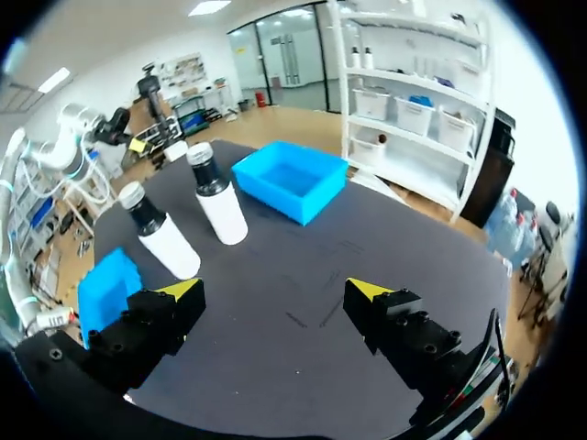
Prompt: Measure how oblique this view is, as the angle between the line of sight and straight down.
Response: 43°

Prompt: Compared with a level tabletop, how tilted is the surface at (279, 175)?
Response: 3°

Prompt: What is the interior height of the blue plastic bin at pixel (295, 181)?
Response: 69 mm

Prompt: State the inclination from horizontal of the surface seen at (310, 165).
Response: 83°

